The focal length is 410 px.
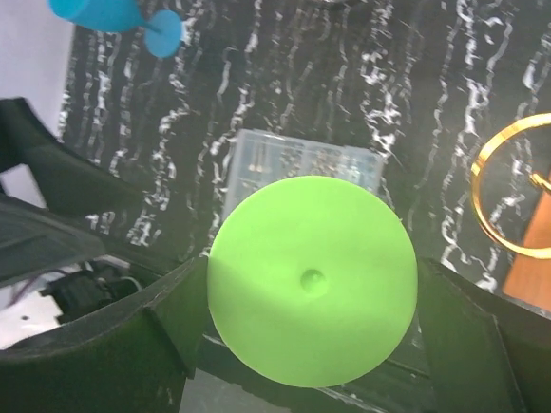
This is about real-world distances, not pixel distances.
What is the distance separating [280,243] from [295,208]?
13 millimetres

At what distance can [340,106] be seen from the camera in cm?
54.0

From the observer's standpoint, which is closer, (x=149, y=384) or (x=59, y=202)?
(x=149, y=384)

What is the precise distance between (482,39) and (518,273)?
27.2cm

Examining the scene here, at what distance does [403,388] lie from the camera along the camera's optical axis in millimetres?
503

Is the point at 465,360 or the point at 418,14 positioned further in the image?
the point at 418,14

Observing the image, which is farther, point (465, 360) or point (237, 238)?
point (237, 238)

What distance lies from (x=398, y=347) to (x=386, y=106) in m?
0.31

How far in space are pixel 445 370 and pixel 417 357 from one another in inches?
17.05

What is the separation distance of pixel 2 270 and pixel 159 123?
1.513ft

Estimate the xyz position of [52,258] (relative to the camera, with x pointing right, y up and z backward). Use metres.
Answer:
(-0.132, -0.031, -0.260)

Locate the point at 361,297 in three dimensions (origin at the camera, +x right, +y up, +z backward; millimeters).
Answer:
(29, -30, -134)

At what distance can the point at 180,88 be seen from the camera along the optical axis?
2.185 ft

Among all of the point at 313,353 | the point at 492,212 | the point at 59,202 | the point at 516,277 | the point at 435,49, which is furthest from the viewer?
the point at 435,49

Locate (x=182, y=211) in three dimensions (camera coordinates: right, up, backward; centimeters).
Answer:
(-14.3, -0.8, -66.7)

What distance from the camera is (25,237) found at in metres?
0.25

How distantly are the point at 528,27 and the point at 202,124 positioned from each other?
453 millimetres

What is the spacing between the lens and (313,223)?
135 mm

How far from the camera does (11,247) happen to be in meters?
0.26

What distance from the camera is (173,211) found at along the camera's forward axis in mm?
676

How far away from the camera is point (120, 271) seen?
2.401ft

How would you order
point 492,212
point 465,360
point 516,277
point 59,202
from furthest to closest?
point 492,212
point 516,277
point 59,202
point 465,360

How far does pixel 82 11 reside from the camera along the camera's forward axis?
530 millimetres
